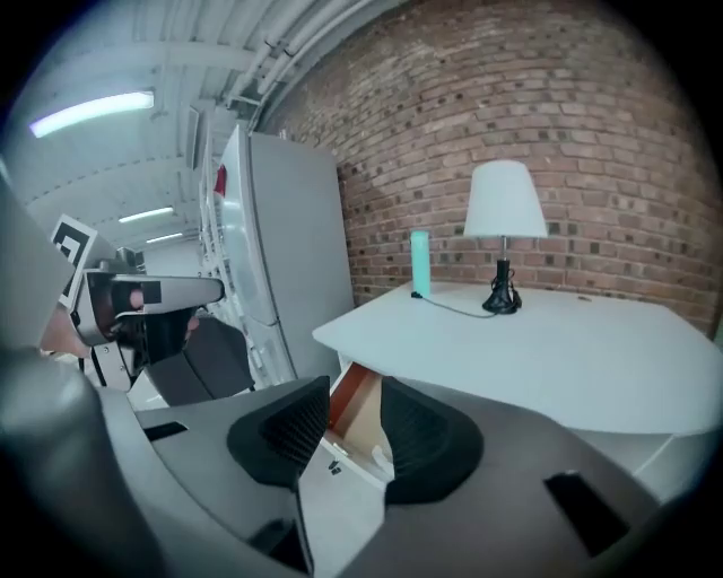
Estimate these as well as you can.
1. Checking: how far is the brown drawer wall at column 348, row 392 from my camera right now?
42.8 cm
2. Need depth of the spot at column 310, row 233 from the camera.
75.0 cm
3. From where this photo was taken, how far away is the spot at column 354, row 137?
75.7 cm
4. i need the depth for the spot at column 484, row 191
30.5 cm
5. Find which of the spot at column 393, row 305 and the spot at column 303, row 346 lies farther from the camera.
The spot at column 303, row 346
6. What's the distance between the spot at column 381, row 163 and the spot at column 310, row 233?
49.8 cm
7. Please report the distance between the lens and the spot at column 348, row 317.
48.9 cm
